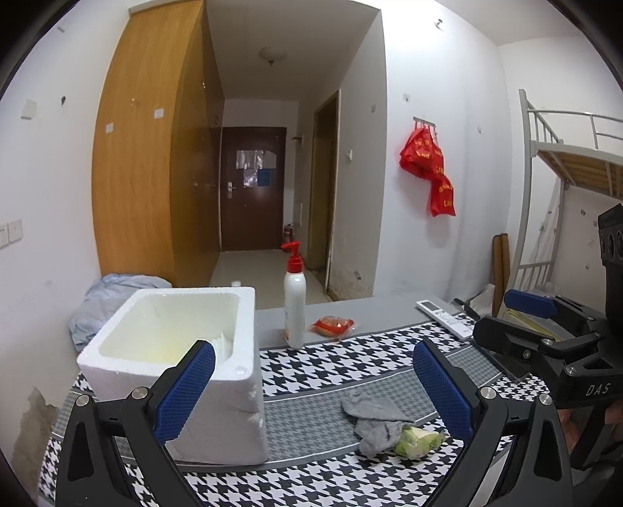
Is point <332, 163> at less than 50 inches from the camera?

no

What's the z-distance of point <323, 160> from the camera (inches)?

103 inches

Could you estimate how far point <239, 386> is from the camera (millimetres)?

161 millimetres

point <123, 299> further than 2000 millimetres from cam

no

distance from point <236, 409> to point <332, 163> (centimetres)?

241 centimetres

